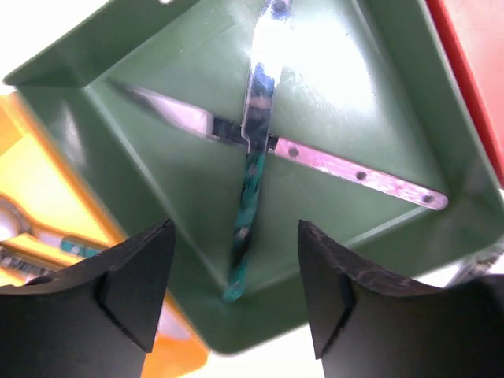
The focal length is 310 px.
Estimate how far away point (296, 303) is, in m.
0.200
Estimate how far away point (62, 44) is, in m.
0.144
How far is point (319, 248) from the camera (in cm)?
10.5
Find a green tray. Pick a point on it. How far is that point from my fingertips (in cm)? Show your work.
Where the fingertips would meet: pixel (234, 226), depth: about 14.9 cm
Green tray: pixel (368, 94), depth: about 18.7 cm
Ahead = object depth - fingertip depth = 18.7 - 14.9 = 3.8 cm
Right of the fingertips: about 7.9 cm
Down from the fingertips: about -7.6 cm
Distance = sqrt(ahead^2 + right^2 + down^2) = sqrt(3.8^2 + 7.9^2 + (-7.6)^2) = 11.6 cm
